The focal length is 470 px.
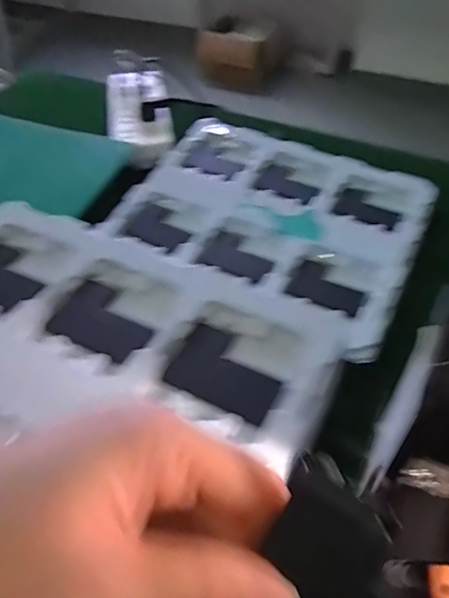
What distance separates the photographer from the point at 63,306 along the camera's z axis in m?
0.349

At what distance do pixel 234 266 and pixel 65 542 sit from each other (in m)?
0.377

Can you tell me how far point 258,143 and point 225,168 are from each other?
6.8 cm

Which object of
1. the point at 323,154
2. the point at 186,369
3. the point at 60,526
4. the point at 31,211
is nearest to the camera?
the point at 60,526

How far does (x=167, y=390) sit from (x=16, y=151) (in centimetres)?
47.0

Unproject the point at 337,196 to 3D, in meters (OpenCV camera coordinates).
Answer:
(0.135, -0.121, 0.558)

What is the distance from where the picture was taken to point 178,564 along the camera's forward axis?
126mm

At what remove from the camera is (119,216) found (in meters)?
0.545

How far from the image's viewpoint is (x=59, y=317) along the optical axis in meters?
0.344

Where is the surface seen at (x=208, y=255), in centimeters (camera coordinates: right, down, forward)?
(-1.6, -4.5, 49.1)

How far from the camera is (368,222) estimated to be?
54.2 cm

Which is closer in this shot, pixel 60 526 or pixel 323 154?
pixel 60 526

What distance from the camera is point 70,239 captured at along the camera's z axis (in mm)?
395

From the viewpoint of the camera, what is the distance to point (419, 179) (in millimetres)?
568

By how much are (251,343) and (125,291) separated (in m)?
0.109

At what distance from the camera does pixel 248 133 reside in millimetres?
643

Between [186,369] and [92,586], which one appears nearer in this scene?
[92,586]

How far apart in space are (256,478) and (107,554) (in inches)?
1.85

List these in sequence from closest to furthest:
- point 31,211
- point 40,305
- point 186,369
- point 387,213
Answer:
1. point 186,369
2. point 40,305
3. point 31,211
4. point 387,213

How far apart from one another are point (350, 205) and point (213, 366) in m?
0.324

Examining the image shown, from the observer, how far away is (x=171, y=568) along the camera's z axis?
12.4 cm

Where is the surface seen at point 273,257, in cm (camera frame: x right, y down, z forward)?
(5.2, -4.4, 49.8)
